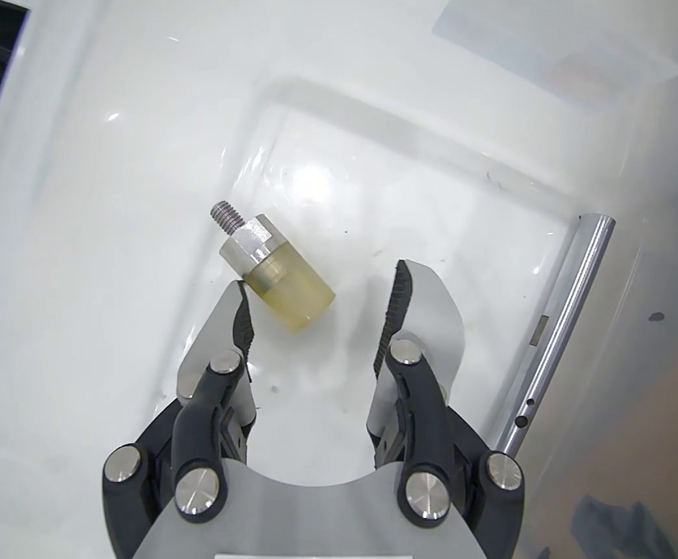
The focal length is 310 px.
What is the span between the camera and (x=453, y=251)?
150 mm

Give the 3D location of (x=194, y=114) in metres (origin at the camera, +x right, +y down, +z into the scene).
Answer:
(-0.066, -0.072, 0.138)

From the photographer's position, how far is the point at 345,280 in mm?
148

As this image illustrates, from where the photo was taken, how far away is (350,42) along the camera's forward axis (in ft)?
0.46

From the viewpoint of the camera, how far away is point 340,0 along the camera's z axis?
0.455ft

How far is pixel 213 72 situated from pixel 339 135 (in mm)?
62

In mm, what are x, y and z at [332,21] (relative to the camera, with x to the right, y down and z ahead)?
(-4, -115, 139)

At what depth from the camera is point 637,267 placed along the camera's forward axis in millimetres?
134

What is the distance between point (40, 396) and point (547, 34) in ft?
0.98

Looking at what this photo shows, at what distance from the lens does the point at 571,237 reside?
0.500 ft

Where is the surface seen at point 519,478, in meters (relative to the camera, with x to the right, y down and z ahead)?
(0.038, 0.043, 0.066)

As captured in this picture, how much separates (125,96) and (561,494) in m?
0.26

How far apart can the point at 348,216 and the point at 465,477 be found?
0.11 metres

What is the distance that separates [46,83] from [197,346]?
0.15 m

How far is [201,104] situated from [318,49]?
5.8cm

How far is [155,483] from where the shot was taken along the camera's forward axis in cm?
6.5

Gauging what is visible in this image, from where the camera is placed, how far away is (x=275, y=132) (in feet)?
0.46

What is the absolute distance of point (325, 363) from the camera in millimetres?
150
